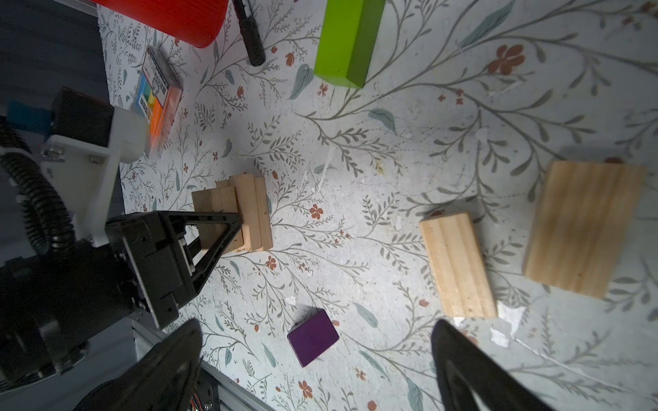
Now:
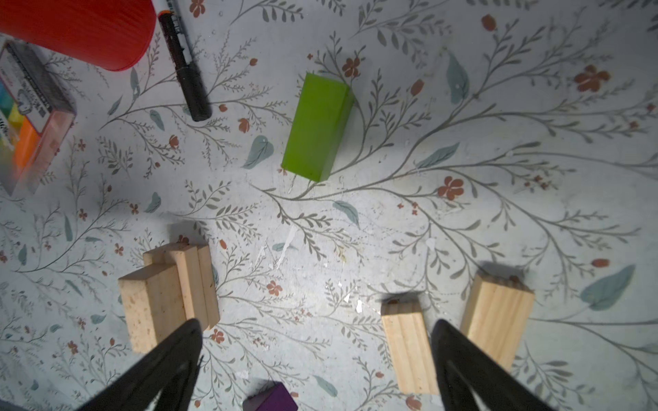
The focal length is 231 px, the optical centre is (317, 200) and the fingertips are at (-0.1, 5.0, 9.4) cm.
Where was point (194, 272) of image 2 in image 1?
[250, 195]
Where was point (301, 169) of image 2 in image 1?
[330, 70]
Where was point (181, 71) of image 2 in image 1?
[243, 23]
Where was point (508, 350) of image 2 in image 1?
[602, 253]
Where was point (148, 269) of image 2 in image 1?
[217, 189]
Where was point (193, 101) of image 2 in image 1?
[252, 48]
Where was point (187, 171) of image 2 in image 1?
[249, 115]
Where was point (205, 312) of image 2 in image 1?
[259, 234]
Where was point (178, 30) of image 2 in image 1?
out of view
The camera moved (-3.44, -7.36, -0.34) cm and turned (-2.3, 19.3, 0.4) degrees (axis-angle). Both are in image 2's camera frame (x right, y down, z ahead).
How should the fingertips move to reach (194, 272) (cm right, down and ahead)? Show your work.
Same point in image 1: (250, 195)
Lens distortion: small
With the camera's turn undone = (250, 195) rotated by (2.3, -19.3, -0.4) degrees = (152, 185)
Shift in y = 185 - 272 = -87 px
Pixels from centre = 185 - 200 = -15 px
Depth = (focal length × move down - pixels from centre × move ahead) / shift = (231 × (-7.36) - (-15) × (-0.34)) / (-87) = (-1700.16 - 5.1) / (-87) = -1705.26 / (-87) = 19.6 cm
Right of the camera ≈ -10.3 cm
Down from the camera ≈ 5.8 cm
Offset = (right, down, depth) - fingertips = (-10.3, 5.8, 19.6) - (-0.1, 5.0, 9.4) = (-10.2, 0.8, 10.2) cm
Between the fingers? no
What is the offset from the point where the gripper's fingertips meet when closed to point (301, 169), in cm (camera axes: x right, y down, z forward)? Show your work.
Same point in image 1: (330, 70)
Lens distortion: small
With the camera's turn undone = (330, 70) rotated by (2.3, -19.3, -0.4) degrees = (249, 52)
Shift in y = 52 - 169 = -117 px
Pixels from centre = 52 - 200 = -148 px
Depth = (focal length × move down - pixels from centre × move ahead) / shift = (231 × (-7.36) - (-148) × (-0.34)) / (-117) = (-1700.16 - 50.32) / (-117) = -1750.48 / (-117) = 15.0 cm
Right of the camera = (x - centre x) × depth / focal length = (301 - 317) × 15.0 / 231 = -1.0 cm
Down from the camera = (y - centre y) × depth / focal length = (169 - 200) × 15.0 / 231 = -2.0 cm
Offset = (right, down, depth) - fingertips = (-1.0, -2.0, 15.0) - (-0.1, 5.0, 9.4) = (-0.9, -7.0, 5.6) cm
Between the fingers? no
